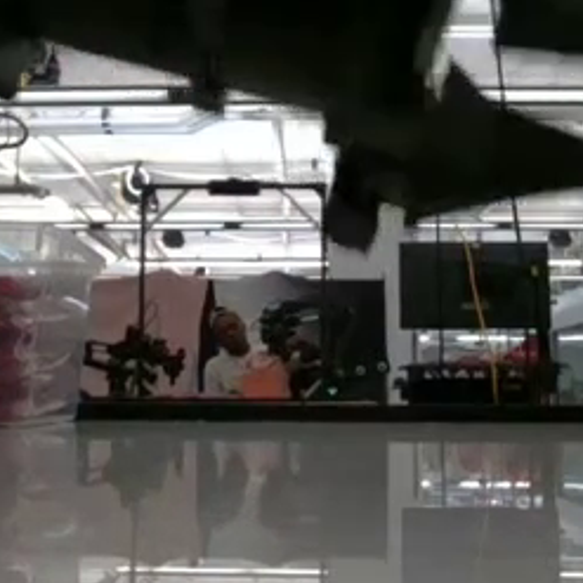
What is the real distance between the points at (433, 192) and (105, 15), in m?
0.115
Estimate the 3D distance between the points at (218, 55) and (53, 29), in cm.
5.1
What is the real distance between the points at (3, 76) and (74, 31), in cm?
2.9
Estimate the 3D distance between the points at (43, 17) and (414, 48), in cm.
10.9
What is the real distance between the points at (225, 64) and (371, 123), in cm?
6.6
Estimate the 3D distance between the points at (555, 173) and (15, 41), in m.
0.177
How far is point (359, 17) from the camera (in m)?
0.204
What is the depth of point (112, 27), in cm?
22.0
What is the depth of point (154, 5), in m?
0.215
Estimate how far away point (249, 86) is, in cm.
22.9
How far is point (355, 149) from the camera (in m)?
0.281
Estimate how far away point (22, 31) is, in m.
0.236
